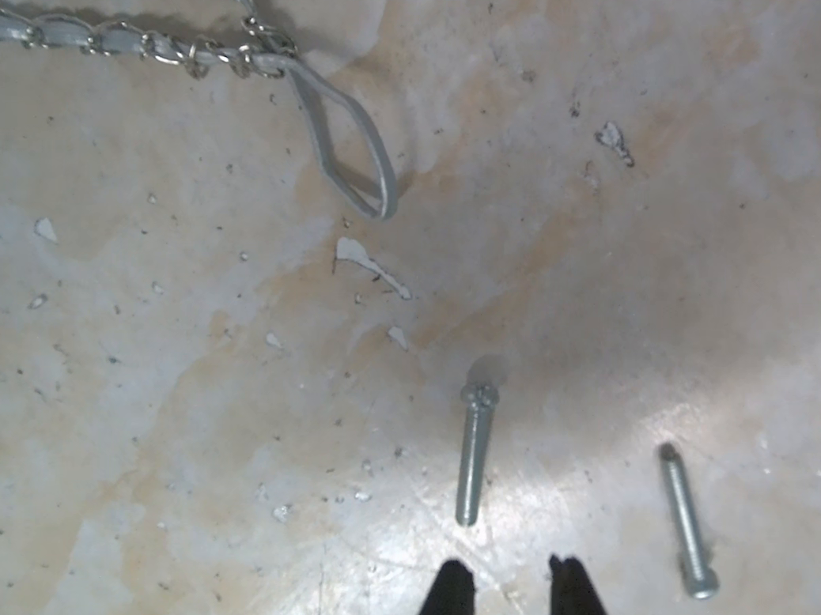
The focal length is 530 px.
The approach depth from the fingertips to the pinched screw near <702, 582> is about 1.2 inches.
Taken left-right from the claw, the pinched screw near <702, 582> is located 2.1 inches right.
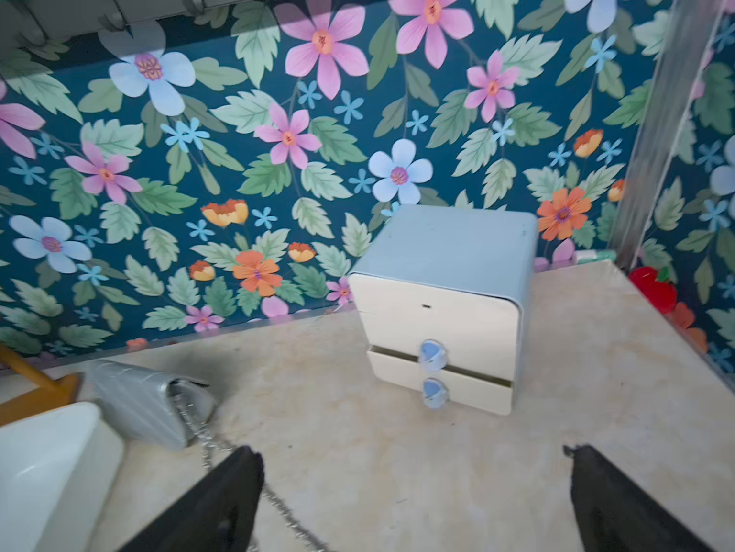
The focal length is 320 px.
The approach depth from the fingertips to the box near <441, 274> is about 7.9 inches.
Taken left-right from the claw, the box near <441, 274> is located 1.3 inches right.
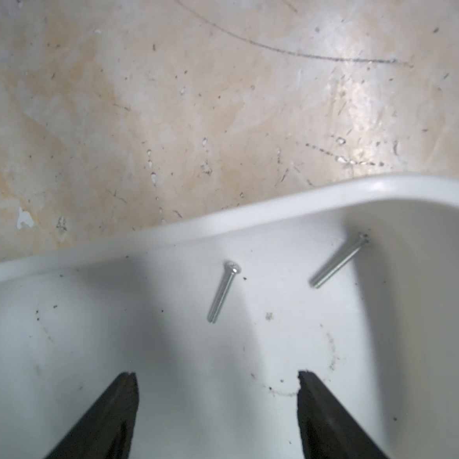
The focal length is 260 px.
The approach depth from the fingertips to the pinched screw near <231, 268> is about 2.1 inches.
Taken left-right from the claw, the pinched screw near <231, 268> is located 0.2 inches right.
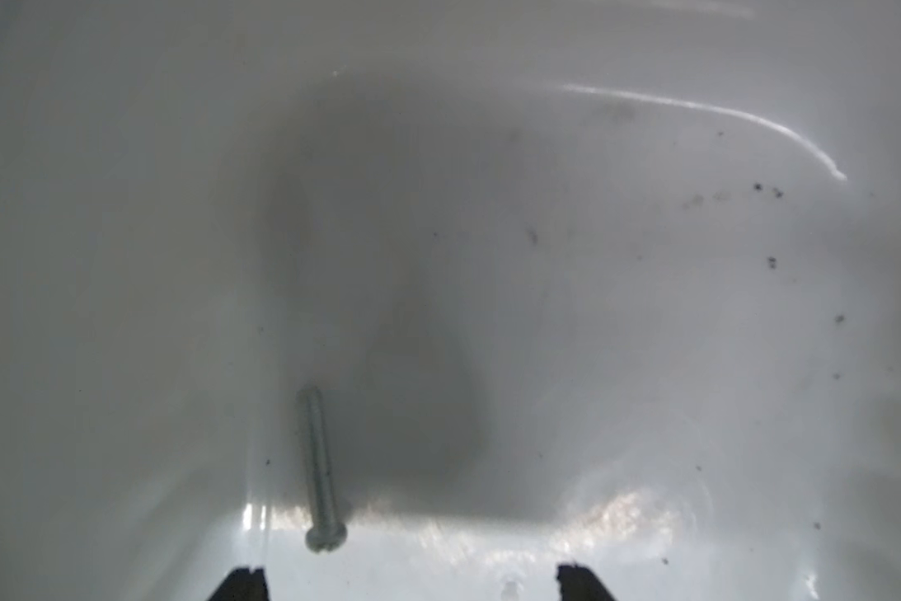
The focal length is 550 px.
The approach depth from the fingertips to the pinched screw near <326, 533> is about 1.1 inches.
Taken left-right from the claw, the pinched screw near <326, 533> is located 0.9 inches left.
